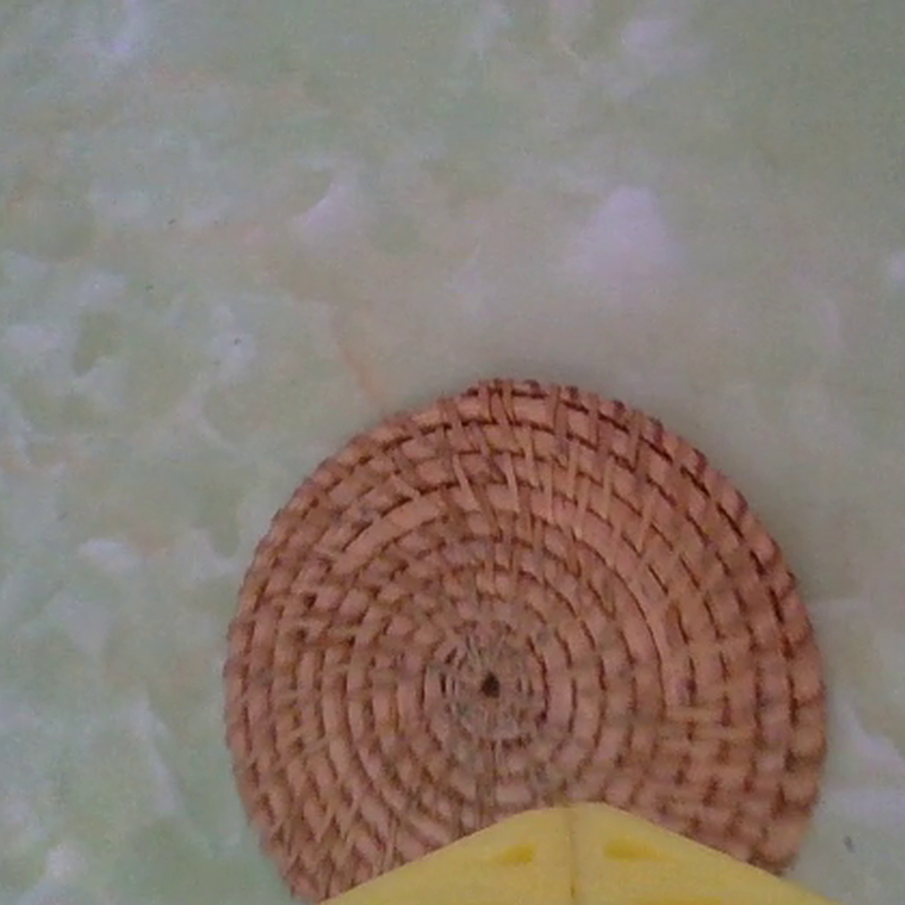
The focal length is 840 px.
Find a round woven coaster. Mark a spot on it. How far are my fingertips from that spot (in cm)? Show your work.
Where the fingertips would meet: at (571, 847), depth: about 9.3 cm
Round woven coaster: at (513, 604), depth: about 14.6 cm
Forward = object depth - fingertip depth = 14.6 - 9.3 = 5.3 cm
Right of the fingertips: about -0.9 cm
Down from the fingertips: about -2.2 cm
Total distance = sqrt(forward^2 + right^2 + down^2) = sqrt(5.3^2 + (-0.9)^2 + (-2.2)^2) = 5.8 cm
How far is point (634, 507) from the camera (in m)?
0.14
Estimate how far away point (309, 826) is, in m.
0.15
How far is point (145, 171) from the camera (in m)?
0.17
